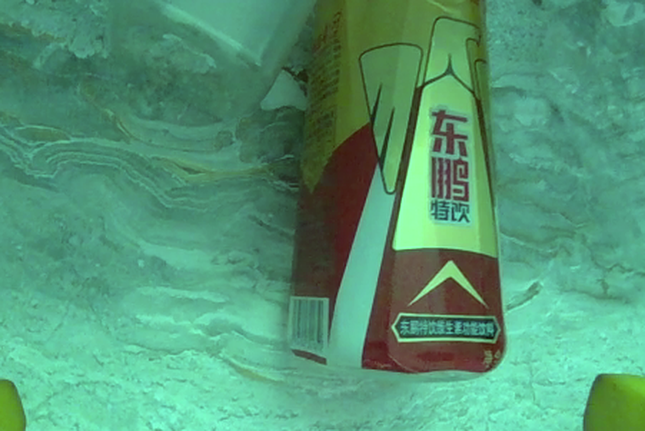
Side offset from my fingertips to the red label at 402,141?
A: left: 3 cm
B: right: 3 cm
B
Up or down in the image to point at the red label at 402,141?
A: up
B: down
A
